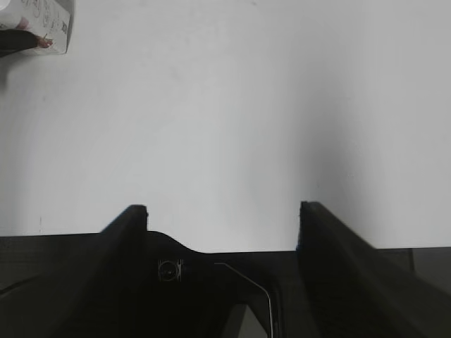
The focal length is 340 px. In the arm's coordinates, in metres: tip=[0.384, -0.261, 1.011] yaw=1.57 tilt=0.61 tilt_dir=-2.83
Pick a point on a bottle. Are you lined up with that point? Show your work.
Bottle: pixel (39, 21)
Going straight down, the gripper lands at: (267, 214)
Error right in the image ≈ -0.225 m
Error up in the image ≈ 0.200 m
Image right, in the arm's axes = (cos(yaw), sin(yaw)) = (cos(1.57), sin(1.57)) = (0.001, 1.000)
Image up, in the arm's axes = (-sin(yaw), cos(yaw)) = (-1.000, 0.001)
Move = error right * image right + error up * image up = -0.225 * (0.001, 1.000) + 0.200 * (-1.000, 0.001) = (-0.200, -0.225) m
Target = tip + move = (0.384, -0.261) + (-0.200, -0.225) = (0.184, -0.486) m
Length of the move = sqrt((-0.200)^2 + (-0.225)^2) = 0.301 m
Lined up (within 0.02 m)? 0.301 >= 0.02, so no
